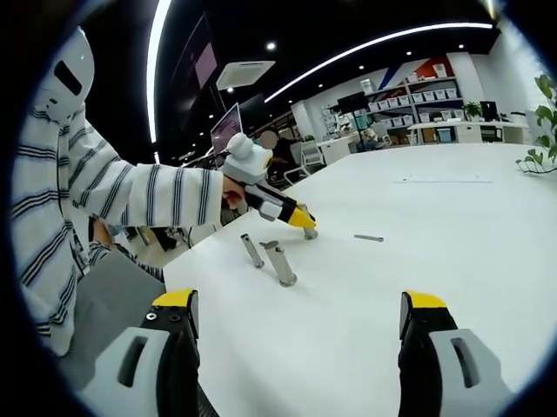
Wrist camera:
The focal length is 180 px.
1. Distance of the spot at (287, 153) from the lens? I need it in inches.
Close to 89.6 in.
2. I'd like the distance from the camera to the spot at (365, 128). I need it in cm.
That's 333.1 cm.
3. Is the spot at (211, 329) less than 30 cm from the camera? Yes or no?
yes
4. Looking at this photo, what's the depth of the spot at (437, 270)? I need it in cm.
Roughly 15.7 cm.
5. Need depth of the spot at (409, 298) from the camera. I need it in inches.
4.4 in or so.
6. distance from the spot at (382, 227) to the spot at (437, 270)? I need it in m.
My estimate is 0.137 m.
